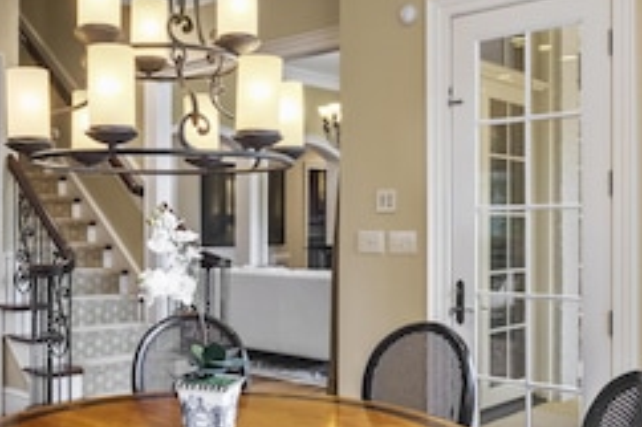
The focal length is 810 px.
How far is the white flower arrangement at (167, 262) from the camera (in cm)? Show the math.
Endpoints: (168, 203), (151, 304)
Real span ≈ 25.2 cm
Apparent span = √((168 - 151)² + (304 - 203)²) = 102 px
Distance from the camera = focal length · real span / apparent span = 810 · 25.2 / 102 = 200.1 cm
